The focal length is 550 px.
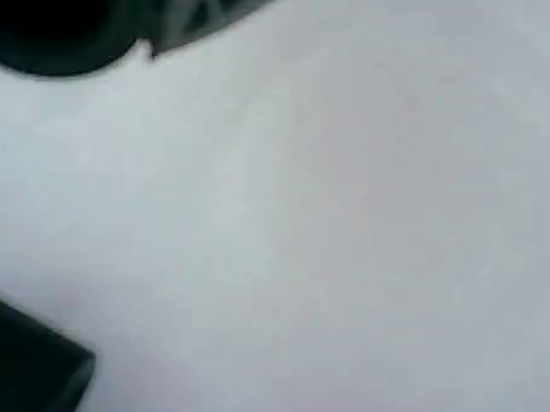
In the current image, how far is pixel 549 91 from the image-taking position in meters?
0.168

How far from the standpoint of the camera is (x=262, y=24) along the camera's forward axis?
0.164 metres

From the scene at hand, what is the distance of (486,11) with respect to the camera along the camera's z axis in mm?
159

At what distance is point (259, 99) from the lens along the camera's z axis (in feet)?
0.574

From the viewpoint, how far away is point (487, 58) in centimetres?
16.5

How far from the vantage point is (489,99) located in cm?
17.0
